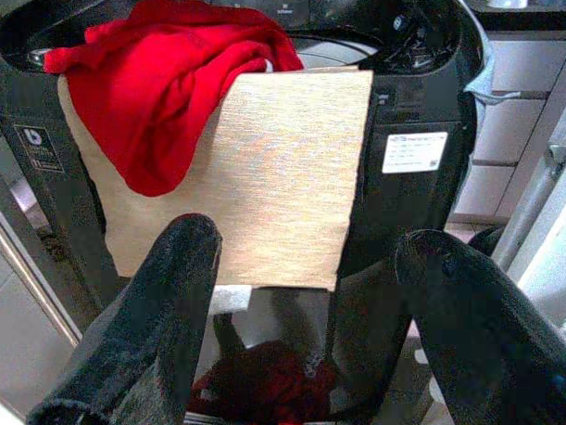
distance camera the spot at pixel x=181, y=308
6.9 cm

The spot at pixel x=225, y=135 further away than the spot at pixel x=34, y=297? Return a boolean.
false

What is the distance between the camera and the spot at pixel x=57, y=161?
45.3 cm

